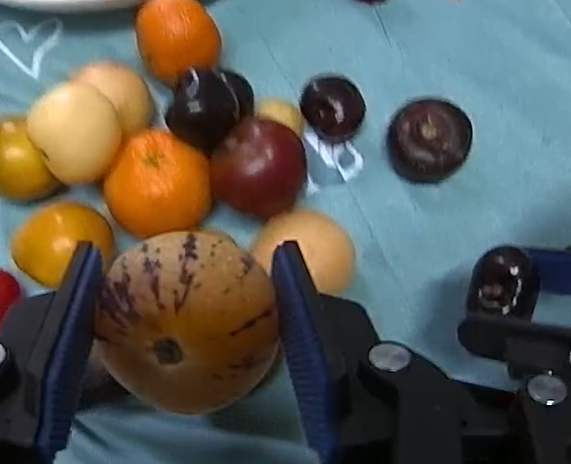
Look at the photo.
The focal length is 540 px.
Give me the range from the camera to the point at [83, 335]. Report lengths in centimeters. Maybe 9.4 centimeters.
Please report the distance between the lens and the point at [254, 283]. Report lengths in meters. Estimated at 0.110 meters.
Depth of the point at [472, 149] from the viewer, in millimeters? I'd say 264 millimeters.
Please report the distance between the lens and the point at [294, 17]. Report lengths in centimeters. Roughly 27.8 centimeters from the viewpoint.
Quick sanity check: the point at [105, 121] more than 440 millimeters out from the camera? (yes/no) no
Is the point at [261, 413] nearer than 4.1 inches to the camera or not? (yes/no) no
